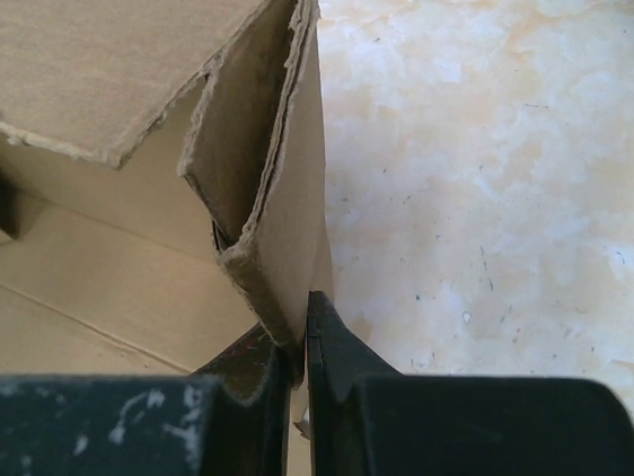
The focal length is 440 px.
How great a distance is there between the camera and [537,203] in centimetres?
23.9

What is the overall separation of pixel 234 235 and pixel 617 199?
0.777 feet

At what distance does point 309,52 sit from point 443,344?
0.18 meters

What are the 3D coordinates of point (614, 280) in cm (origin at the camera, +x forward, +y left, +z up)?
(22.2, -14.9, -2.1)

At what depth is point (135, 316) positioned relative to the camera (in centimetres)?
24.9

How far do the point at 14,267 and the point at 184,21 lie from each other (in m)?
0.26

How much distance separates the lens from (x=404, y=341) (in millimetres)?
229

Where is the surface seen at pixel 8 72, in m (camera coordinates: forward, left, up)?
(0.067, 0.047, 0.025)

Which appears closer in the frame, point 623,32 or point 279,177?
point 279,177

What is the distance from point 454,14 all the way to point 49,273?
11.66 inches

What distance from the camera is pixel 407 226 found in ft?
0.81

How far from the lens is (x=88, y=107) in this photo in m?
0.06

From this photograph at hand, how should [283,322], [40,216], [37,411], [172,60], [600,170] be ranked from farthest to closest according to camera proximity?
1. [40,216]
2. [600,170]
3. [283,322]
4. [172,60]
5. [37,411]

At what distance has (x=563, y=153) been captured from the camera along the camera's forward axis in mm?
244

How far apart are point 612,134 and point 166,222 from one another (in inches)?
9.71

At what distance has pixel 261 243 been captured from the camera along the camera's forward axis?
7.1 cm

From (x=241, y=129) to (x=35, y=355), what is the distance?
244 mm

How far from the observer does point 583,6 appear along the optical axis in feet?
0.87

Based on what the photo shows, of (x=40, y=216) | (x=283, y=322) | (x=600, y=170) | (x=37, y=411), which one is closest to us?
(x=37, y=411)

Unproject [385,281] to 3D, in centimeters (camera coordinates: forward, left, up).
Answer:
(24.0, -3.7, -2.4)

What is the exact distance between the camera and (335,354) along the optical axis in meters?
0.09

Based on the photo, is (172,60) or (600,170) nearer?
(172,60)

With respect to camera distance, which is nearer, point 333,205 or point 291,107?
point 291,107
